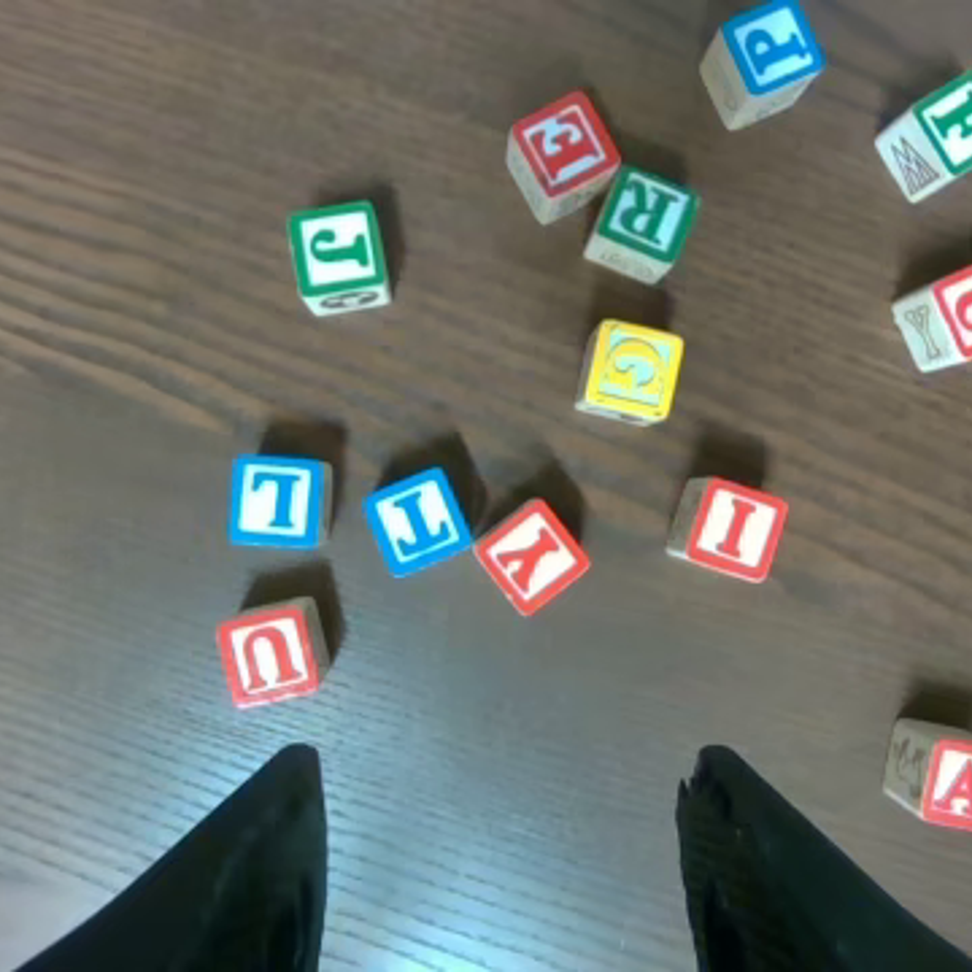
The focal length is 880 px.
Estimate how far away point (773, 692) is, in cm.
33.9
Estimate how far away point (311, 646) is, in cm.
30.3
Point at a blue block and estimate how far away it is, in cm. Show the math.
Pixel: (417, 517)
Edges: (398, 481), (436, 562)
Apparent size = √((436 - 398)² + (562 - 481)²) = 89 px
Physical size ≈ 3.1 cm
Distance from the camera = focal length × physical size / apparent size = 880 × 3.1 / 89 = 30.7 cm
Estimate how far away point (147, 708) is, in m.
0.33
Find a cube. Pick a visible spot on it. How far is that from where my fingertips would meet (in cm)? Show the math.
Where the fingertips would meet: at (488, 798), depth ≈ 9.5 cm
Cube: at (727, 525), depth ≈ 30.8 cm
Forward = object depth - fingertip depth = 30.8 - 9.5 = 21.3 cm
Right of the fingertips ≈ 8.2 cm
Down from the fingertips ≈ -2.1 cm
Distance = √(forward² + right² + down²) = √(21.3² + 8.2² + (-2.1)²) = 22.9 cm
